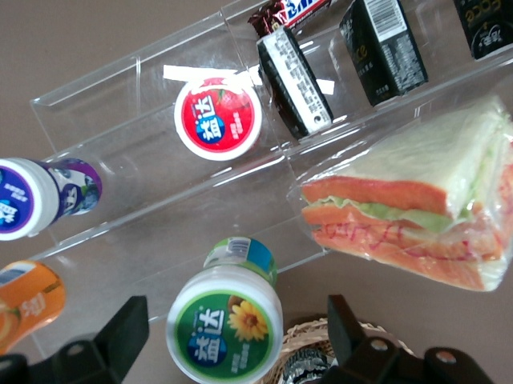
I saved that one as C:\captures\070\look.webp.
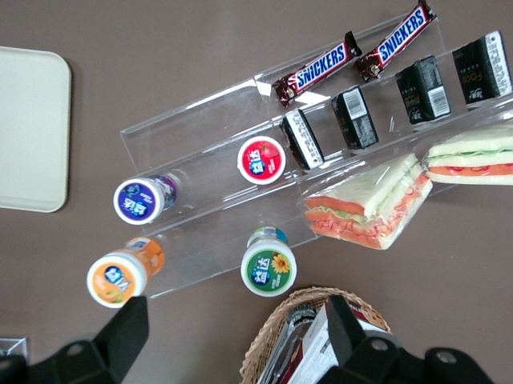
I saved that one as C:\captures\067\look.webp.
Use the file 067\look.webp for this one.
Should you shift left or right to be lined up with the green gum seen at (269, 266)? right
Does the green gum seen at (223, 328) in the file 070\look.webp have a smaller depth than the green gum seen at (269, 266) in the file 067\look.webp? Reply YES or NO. YES
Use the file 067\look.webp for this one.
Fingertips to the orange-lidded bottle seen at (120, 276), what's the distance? 19.8 cm
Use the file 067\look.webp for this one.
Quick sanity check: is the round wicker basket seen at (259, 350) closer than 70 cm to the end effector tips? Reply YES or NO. YES
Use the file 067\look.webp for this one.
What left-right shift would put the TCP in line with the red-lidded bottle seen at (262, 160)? right 1.1 cm
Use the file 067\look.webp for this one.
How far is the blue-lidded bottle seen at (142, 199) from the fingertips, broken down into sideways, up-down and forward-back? left 12.7 cm, up 2.0 cm, forward 20.5 cm
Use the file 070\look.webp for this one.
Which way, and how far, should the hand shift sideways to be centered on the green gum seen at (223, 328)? left 0.7 cm
